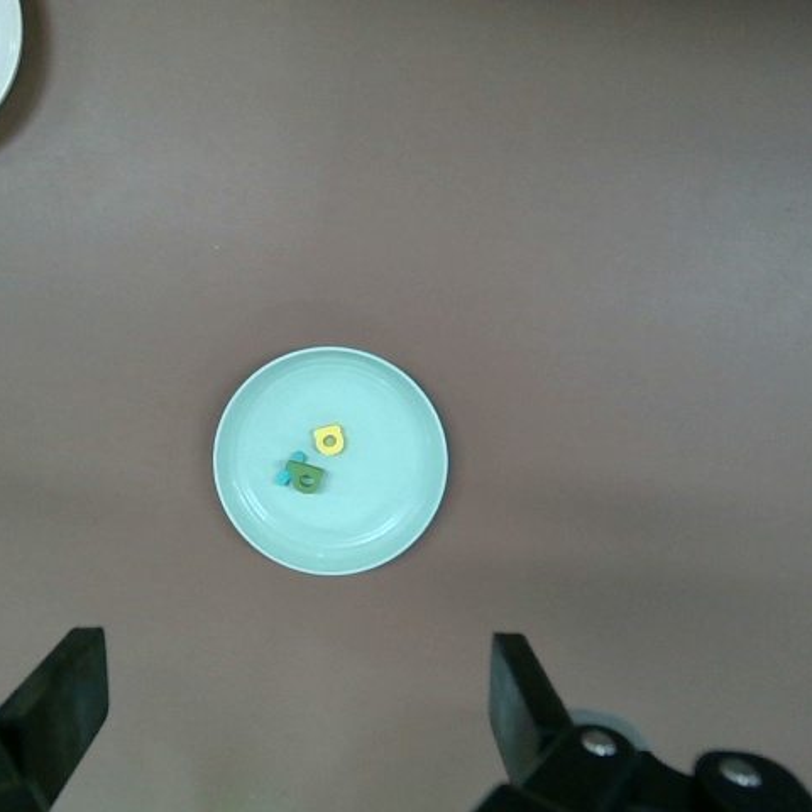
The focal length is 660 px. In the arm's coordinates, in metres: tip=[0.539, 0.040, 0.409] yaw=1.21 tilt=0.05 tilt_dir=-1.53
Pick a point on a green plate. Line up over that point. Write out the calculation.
Green plate: at (378, 498)
Where the gripper would land: (354, 413)
Error right in the picture: about 0.020 m
Error up in the picture: about -0.077 m
Picture right, in the arm's axes = (cos(yaw), sin(yaw)) = (cos(1.21), sin(1.21)) = (0.353, 0.936)
Picture up, in the arm's axes = (-sin(yaw), cos(yaw)) = (-0.936, 0.353)
Move = error right * picture right + error up * picture up = 0.020 * (0.353, 0.936) + (-0.077) * (-0.936, 0.353) = (0.079, -0.008) m
Target = tip + move = (0.539, 0.040) + (0.079, -0.008) = (0.618, 0.032) m
Distance to move = sqrt(0.079^2 + (-0.008)^2) = 0.079 m
Already lined up (within 0.02 m)? 0.079 >= 0.02, so no
